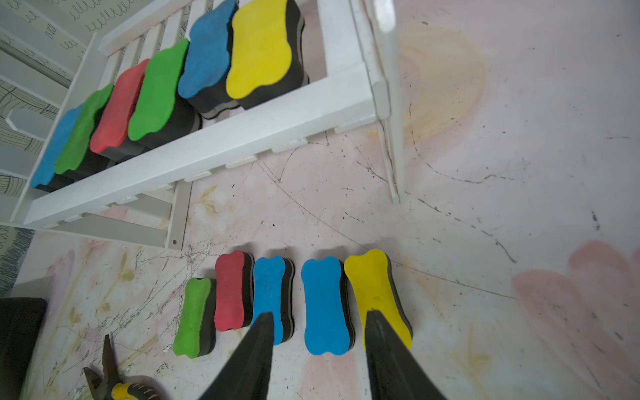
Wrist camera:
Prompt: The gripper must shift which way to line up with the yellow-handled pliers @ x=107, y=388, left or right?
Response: left

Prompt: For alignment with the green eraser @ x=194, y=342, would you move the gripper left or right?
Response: left

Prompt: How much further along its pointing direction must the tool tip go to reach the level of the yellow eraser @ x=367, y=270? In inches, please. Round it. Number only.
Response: 3

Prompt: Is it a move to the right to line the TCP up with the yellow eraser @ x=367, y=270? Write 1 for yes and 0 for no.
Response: 1

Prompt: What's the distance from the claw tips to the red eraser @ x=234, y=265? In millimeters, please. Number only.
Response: 171

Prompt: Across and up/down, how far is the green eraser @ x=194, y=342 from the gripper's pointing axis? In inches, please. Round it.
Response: 5 left; 5 down

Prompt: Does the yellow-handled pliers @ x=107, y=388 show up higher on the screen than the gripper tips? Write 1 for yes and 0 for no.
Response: 0

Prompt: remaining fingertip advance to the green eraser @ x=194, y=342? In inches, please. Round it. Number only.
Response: 3

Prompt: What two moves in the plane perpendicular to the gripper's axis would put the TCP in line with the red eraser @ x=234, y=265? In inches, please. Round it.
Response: 4 left; 3 down

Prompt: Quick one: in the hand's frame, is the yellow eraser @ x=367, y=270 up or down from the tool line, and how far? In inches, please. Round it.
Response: 2 down

